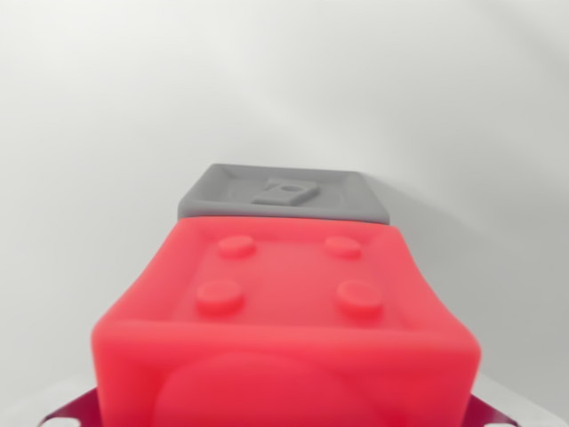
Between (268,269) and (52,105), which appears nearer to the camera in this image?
(268,269)

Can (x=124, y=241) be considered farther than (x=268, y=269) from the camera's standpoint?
Yes

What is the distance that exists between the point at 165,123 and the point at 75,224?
0.171ft

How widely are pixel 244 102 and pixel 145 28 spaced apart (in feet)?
0.130

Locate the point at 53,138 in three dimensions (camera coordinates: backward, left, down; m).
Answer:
(-0.160, 0.084, -0.027)

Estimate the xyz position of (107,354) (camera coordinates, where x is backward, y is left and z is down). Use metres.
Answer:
(-0.065, 0.026, 0.020)

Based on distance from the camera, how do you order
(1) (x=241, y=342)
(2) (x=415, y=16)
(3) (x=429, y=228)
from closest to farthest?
(1) (x=241, y=342), (2) (x=415, y=16), (3) (x=429, y=228)

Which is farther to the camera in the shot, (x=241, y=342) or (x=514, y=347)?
(x=514, y=347)

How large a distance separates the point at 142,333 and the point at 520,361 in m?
0.174

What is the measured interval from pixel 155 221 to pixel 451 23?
0.124 m

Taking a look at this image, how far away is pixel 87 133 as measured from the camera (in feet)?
0.523

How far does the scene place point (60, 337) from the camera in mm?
183

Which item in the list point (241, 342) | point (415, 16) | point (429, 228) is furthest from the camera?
point (429, 228)

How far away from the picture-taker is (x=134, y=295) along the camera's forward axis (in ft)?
0.231

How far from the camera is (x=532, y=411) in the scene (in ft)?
0.273

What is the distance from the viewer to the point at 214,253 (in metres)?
0.087

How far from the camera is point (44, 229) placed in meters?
0.169

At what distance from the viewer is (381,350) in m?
0.064

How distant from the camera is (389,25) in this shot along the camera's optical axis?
150mm

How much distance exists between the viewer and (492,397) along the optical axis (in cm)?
8.7

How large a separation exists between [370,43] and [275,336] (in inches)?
4.68

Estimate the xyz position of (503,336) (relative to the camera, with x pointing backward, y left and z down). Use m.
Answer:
(-0.184, -0.086, 0.049)
